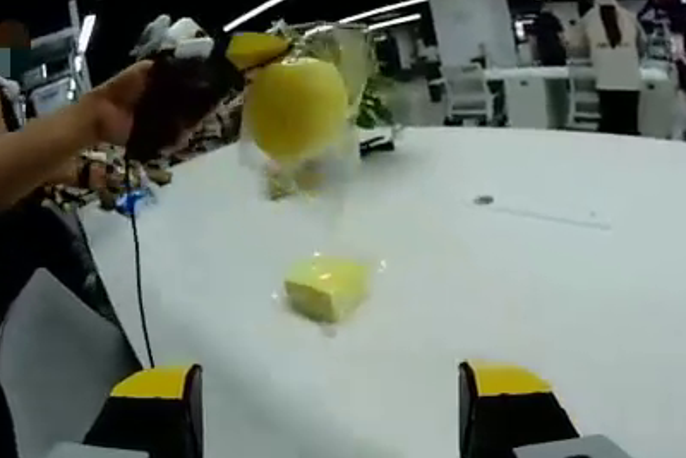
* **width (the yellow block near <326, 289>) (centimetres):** 11
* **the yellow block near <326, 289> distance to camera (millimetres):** 412
